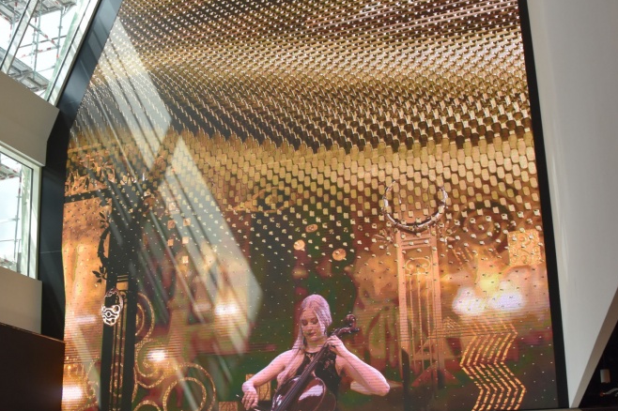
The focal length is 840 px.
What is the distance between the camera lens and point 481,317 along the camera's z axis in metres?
10.4

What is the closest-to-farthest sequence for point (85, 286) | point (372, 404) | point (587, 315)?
point (587, 315)
point (372, 404)
point (85, 286)

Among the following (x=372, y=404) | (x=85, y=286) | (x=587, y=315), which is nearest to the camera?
(x=587, y=315)

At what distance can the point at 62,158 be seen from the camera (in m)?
13.2

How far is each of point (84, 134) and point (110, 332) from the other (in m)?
3.24

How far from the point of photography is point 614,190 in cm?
373

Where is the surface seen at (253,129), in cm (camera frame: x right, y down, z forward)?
(-81, -109, 1212)

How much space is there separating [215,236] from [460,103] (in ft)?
12.3

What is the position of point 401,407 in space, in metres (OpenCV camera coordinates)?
(1.14, 2.50, 10.38)

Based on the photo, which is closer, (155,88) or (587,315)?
(587,315)

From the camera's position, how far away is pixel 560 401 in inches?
391

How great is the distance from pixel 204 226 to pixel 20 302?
298 centimetres

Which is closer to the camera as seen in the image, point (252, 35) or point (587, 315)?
point (587, 315)

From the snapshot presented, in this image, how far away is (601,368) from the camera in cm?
764

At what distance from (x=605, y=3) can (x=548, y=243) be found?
289 inches

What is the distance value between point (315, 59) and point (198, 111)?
1.87 m

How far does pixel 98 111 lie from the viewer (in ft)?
43.1

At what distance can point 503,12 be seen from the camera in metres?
11.5

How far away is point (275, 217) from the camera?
11.6 meters

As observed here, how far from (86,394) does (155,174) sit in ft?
11.1

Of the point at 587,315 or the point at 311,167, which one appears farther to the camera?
the point at 311,167

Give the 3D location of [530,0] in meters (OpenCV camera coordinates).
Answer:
(2.67, -2.48, 10.68)

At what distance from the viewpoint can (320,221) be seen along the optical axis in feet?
37.3
